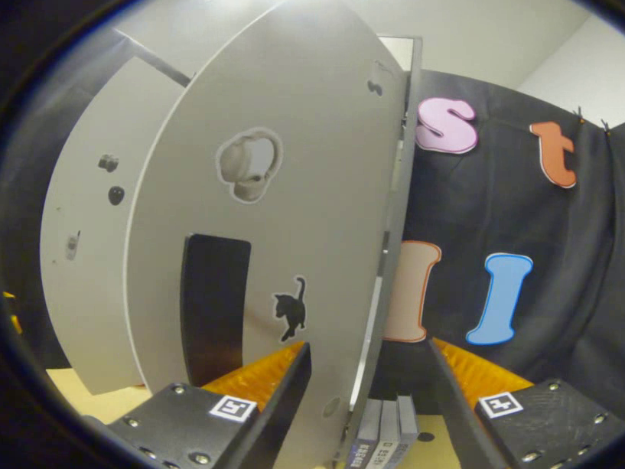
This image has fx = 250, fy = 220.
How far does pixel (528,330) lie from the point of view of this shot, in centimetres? 46.0 centimetres
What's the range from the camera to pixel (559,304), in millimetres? 419 millimetres
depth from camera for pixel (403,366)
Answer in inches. 23.0 inches
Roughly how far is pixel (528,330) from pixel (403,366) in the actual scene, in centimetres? 40.8 centimetres
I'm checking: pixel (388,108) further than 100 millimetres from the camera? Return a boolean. True
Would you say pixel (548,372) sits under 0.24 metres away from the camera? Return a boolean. False
